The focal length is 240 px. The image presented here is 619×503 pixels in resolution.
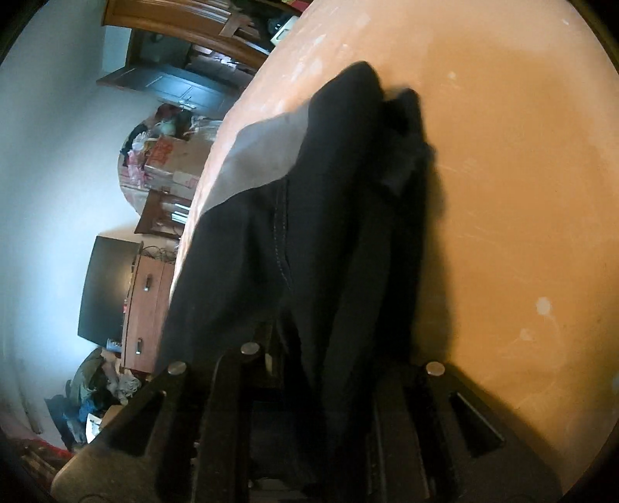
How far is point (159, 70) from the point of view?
1662mm

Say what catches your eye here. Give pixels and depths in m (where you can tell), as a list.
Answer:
- dresser (147,293): 1.253 m
- dark screen (104,290): 1.270 m
- garment (329,174)

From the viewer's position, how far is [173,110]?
1.752 meters

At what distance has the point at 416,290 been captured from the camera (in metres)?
0.089

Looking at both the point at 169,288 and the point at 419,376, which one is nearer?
the point at 419,376

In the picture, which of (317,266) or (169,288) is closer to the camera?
(317,266)

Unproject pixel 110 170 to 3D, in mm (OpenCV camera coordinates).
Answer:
(-1788, -713, 1534)

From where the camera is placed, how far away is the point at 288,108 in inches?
10.16

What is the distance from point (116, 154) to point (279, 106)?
225.8 centimetres

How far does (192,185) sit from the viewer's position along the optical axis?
1638 mm

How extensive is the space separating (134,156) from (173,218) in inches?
25.38

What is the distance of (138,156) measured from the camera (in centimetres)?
145.6

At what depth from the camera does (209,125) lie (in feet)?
5.943

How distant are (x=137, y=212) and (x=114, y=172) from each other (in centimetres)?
48.2

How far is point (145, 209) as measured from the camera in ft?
5.198

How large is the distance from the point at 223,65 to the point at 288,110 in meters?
2.893

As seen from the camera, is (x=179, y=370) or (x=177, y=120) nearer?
(x=179, y=370)

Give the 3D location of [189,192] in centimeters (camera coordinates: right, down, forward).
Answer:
(-92.1, -43.8, 167.5)
